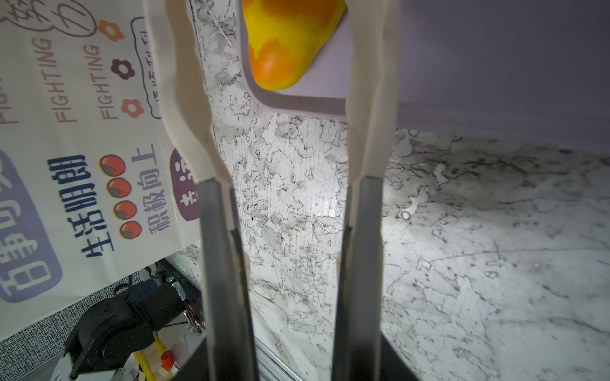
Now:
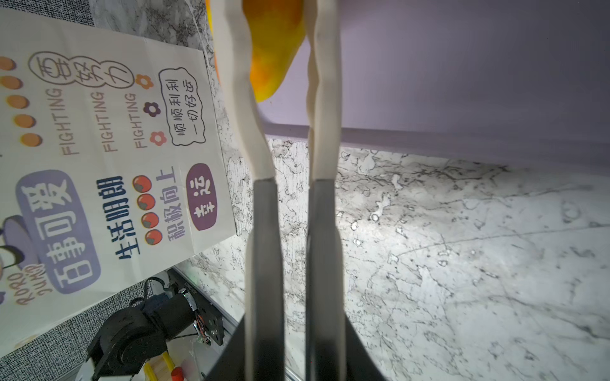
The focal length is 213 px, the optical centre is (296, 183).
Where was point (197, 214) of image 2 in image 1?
[185, 202]
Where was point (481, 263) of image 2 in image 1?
[547, 279]
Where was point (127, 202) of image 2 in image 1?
[93, 188]
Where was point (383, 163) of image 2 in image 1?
[424, 148]
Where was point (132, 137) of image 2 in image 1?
[97, 105]
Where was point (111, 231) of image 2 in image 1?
[74, 225]
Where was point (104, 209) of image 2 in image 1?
[61, 197]
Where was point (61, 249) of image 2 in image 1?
[3, 248]
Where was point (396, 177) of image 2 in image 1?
[440, 167]
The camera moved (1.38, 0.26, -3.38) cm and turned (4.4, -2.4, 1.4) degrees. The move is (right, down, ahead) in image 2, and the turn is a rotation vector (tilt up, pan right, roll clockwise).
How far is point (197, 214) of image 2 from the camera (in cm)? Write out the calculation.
In image 1: (185, 202)
Lens distortion: small
Corrected for the turn = (185, 202) rotated by (-4.4, 2.4, -1.4) degrees = (196, 221)
Disparity in y = 221 − 214 = 7 px, too small to triangulate
Depth ≈ 24.1 cm
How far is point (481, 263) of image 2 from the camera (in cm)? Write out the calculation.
In image 1: (547, 279)
Lens distortion: small
Corrected for the turn = (547, 279) rotated by (-4.4, 2.4, -1.4) degrees = (583, 298)
Disparity in x = 583 − 481 = 102 px
Pixels from centre = 583 − 296 = 287 px
Depth = (focal length × move right − pixels from centre × move ahead) / disparity = (213 × 1.38 − 287 × (-3.38)) / 102 = (293.94 − (-970.06)) / 102 = 1264 / 102 = 12.4 cm
